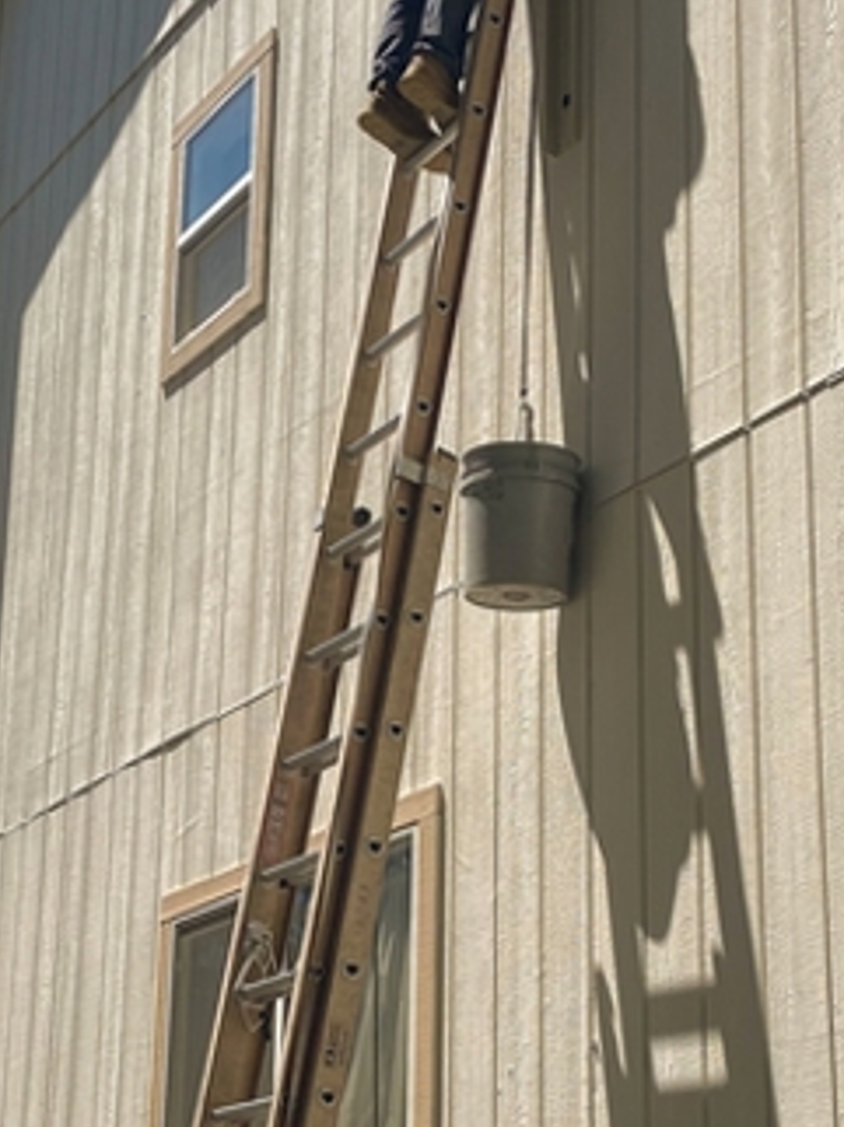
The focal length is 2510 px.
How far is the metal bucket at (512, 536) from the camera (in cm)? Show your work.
Edges: (520, 439), (520, 612)
True size ≈ 37.7 cm
Size in the image = 612 - 439 = 173 px
Depth = focal length · true size / size in the image = 2510 · 37.7 / 173 = 547.0 cm
